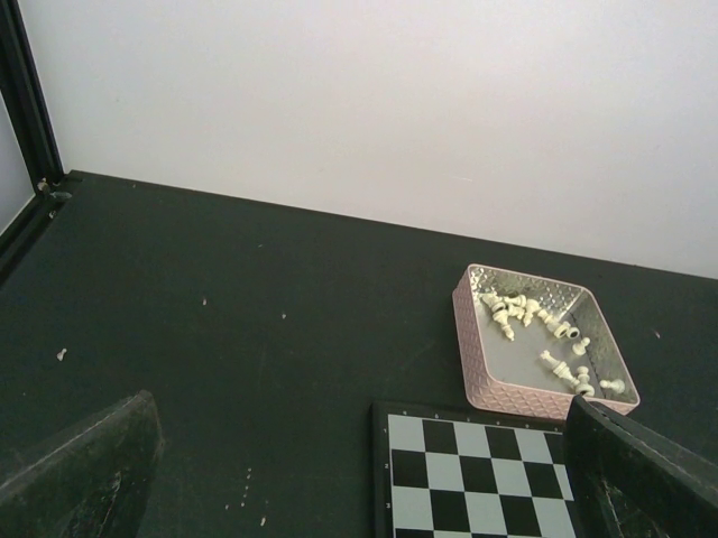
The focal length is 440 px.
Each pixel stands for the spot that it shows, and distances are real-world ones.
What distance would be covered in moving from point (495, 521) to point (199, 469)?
246mm

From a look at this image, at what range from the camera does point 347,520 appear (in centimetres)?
34.8

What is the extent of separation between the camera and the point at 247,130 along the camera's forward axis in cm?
56.5

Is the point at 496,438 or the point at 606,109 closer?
the point at 496,438

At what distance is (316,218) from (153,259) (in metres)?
0.23

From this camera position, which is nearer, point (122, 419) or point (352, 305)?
point (122, 419)

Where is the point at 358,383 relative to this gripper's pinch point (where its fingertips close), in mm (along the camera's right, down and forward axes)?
(-3, 79, 346)

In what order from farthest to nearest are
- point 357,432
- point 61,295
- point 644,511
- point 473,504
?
1. point 61,295
2. point 357,432
3. point 473,504
4. point 644,511

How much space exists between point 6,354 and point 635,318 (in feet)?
2.45

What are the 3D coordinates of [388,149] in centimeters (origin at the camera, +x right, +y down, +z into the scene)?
(3.7, -16.5, 59.1)

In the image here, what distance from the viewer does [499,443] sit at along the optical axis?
41.0cm

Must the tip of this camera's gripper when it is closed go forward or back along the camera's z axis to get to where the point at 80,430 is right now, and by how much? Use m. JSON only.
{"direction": "back", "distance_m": 0.023}

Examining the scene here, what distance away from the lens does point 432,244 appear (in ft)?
2.11

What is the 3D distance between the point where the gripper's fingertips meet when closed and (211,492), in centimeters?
30.6

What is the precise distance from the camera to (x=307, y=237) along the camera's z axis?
59.0 centimetres

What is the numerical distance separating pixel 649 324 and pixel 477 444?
382mm

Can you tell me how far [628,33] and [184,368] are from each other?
0.60 meters

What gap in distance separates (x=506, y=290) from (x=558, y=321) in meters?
0.08

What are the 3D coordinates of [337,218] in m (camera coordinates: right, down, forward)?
(-0.034, -0.078, 0.637)

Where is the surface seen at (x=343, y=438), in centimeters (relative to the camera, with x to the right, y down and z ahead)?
(-1.5, 15.1, 39.6)

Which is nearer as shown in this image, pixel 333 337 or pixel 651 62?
pixel 333 337

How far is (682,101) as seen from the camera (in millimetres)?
558

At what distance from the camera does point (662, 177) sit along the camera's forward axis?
636mm

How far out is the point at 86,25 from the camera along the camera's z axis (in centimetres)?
47.6

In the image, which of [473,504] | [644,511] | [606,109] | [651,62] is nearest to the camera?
[644,511]

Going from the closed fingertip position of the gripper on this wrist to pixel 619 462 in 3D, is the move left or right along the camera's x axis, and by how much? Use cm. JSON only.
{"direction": "right", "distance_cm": 4.4}

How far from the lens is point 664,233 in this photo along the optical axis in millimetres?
710
